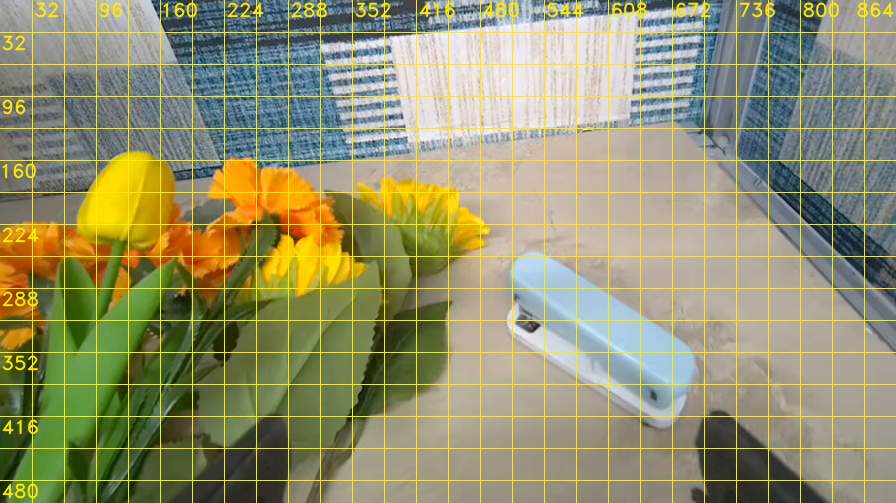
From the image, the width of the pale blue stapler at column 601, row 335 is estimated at 1.9 inches.
